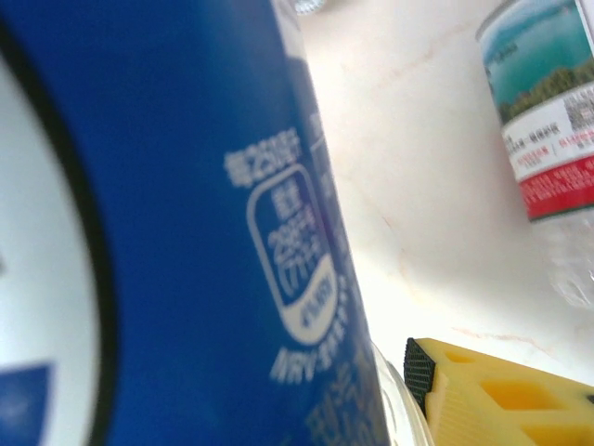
Measure how far the surface at (572, 246) and the surface at (582, 241) are from each other. I need it in cm.
Answer: 0.4 centimetres
What's the range from the camera to the surface at (505, 248) (cm)?
Answer: 18.1 centimetres
Give me the depth of the surface at (432, 150). I need it in cm.
Answer: 19.7 centimetres
I want to know how far the surface at (591, 270) is from the surface at (444, 42). I need it in cm.
Answer: 14.0 centimetres
What's the distance to the surface at (582, 241) from the camera position (cm)?
Answer: 13.3 centimetres
What's the camera's distance to the surface at (591, 270) (cm)?
Answer: 13.2 centimetres
